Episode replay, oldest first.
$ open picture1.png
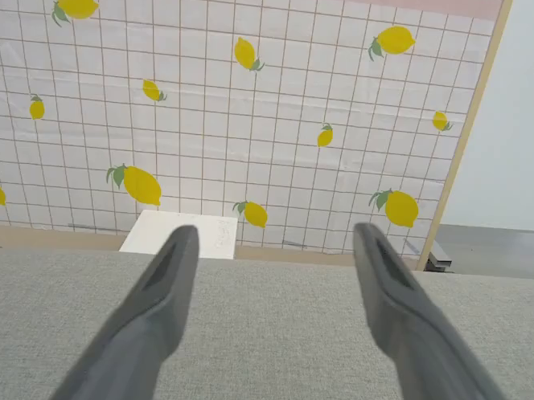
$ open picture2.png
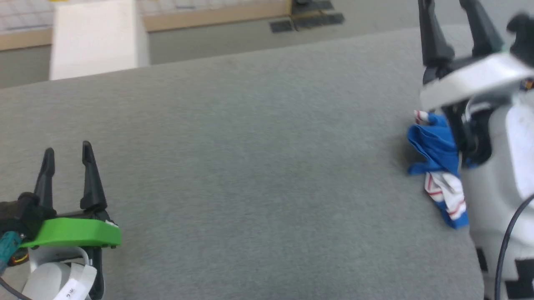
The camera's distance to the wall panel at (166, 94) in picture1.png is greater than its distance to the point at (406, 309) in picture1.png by 70.6 cm.
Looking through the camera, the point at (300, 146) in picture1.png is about 84.0 cm away.
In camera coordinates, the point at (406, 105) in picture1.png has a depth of 80.9 cm.
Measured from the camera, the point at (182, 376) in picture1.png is 25.5 cm away.
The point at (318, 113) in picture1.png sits 81.1 cm from the camera.
